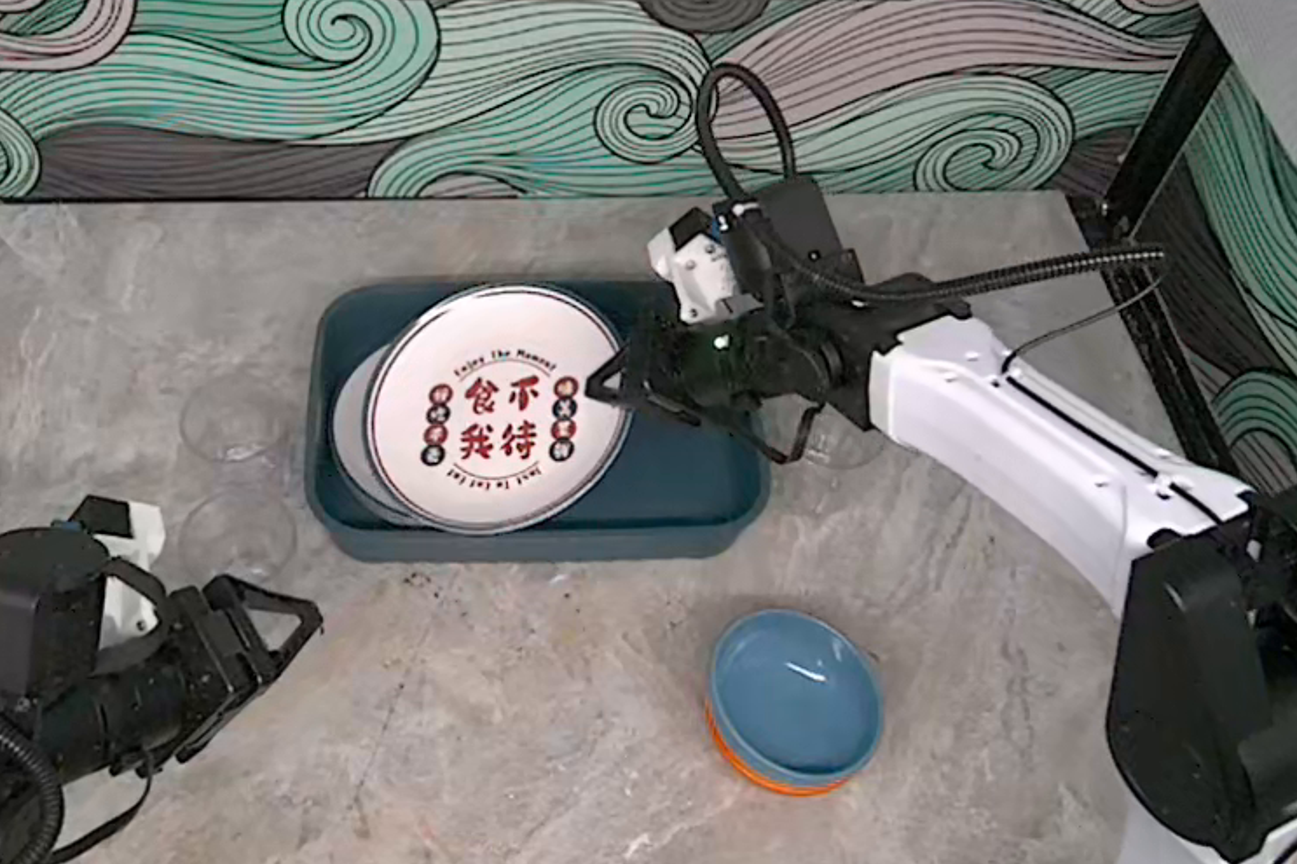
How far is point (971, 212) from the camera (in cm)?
125.6
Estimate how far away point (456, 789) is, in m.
0.880
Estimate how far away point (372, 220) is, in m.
1.243
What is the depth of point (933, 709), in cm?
91.9
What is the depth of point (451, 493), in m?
0.886
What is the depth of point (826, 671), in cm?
84.8
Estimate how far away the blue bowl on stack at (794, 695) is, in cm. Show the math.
Real size ≈ 12.0 cm
Opposite edges: (710, 653), (877, 737)
Apparent size = √((877 - 710)² + (737 - 653)²) = 187 px
Focal length ≈ 1270 px
Depth = focal length × real size / apparent size = 1270 × 12.0 / 187 = 81.5 cm
